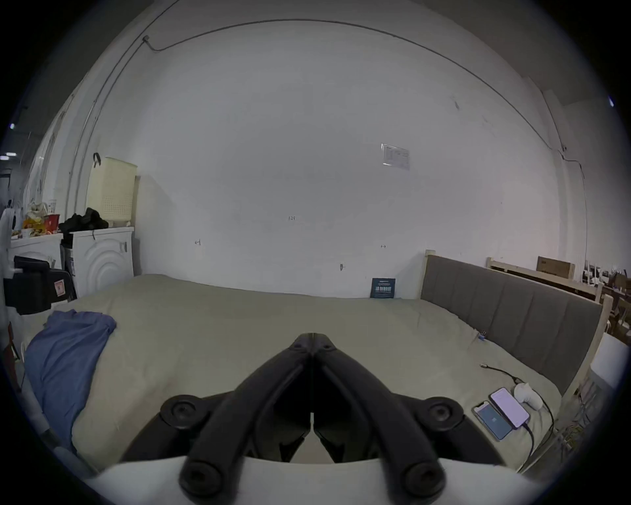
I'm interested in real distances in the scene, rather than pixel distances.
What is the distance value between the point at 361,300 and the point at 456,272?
1.938 ft

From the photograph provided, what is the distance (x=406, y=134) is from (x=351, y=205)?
28.79 inches

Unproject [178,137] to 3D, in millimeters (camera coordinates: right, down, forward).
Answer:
(-1060, -892, 1007)

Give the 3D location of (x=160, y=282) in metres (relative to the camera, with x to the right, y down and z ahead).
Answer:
(-1.031, 0.195, 0.958)

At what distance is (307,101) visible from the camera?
1038 millimetres

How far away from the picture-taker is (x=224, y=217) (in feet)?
3.643

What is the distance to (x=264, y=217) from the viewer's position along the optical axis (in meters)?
1.126

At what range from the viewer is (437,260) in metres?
1.019

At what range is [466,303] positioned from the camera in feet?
2.285

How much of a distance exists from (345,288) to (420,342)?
2.121 feet

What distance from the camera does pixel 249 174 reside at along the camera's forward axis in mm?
1088

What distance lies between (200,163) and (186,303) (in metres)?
0.935

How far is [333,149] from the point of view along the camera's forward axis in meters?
1.096

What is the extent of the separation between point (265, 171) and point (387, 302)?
1.121 metres

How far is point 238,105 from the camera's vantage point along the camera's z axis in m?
1.013

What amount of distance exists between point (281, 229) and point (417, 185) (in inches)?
39.33

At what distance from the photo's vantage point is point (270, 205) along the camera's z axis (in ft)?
3.676

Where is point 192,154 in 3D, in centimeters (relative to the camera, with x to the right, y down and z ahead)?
(-88.7, -71.1, 103.9)
